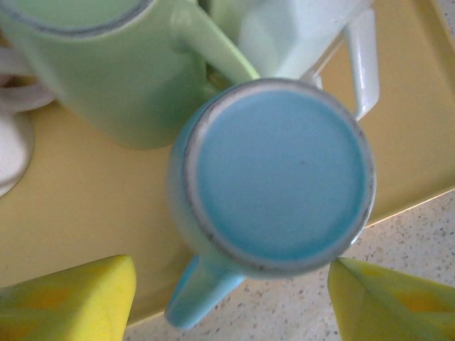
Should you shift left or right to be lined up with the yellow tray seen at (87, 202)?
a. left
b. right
a.
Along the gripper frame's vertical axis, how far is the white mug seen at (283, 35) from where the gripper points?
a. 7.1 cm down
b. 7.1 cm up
b.
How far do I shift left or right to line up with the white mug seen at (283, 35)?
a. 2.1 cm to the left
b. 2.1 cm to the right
b.
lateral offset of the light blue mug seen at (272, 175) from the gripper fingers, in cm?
1.2 cm to the right
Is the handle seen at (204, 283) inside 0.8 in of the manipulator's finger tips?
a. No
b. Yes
b.
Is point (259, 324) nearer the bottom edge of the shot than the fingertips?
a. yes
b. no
a.
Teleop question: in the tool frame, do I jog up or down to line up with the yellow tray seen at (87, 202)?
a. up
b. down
b.
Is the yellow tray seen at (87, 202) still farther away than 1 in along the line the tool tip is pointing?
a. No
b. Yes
b.
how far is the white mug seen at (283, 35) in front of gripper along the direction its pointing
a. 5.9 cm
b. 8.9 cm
a.
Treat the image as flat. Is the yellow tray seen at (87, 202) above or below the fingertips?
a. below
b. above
b.
